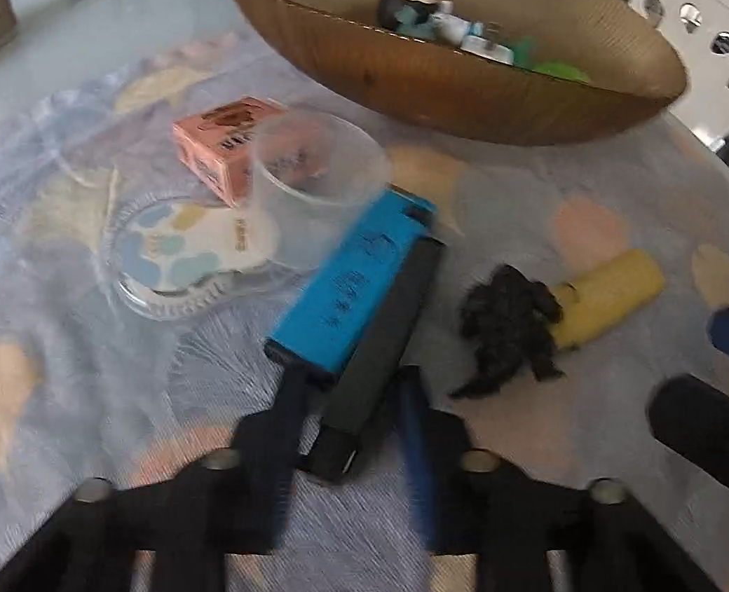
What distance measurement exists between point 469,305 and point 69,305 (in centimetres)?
14.2

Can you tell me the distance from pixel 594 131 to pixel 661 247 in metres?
0.084

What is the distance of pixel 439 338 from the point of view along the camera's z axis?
14.6 centimetres

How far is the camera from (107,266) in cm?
14.1

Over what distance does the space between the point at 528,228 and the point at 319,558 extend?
0.498 ft

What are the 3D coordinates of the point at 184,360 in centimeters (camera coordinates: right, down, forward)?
(-5.7, 2.1, 12.9)

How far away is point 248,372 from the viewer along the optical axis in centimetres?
13.1

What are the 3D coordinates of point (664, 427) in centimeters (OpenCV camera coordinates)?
(7.6, 3.4, 8.7)

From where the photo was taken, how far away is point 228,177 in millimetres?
136

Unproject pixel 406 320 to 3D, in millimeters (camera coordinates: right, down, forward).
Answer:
(12, 7, 129)

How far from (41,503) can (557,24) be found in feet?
1.260

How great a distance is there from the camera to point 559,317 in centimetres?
13.2

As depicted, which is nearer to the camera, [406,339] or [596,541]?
[596,541]

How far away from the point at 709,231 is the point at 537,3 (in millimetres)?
201

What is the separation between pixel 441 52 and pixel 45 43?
32.9 centimetres

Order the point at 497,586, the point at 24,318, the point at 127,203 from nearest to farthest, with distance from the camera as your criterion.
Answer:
the point at 497,586 < the point at 24,318 < the point at 127,203

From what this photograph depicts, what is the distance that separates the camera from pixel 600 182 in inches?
8.06

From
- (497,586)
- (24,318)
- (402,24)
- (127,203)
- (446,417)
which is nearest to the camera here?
(497,586)

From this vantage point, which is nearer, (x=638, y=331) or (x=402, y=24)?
(x=638, y=331)

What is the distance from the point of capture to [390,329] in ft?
0.414

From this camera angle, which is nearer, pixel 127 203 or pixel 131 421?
pixel 131 421

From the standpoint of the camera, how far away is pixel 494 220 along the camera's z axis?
177 mm

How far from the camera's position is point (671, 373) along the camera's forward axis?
149mm
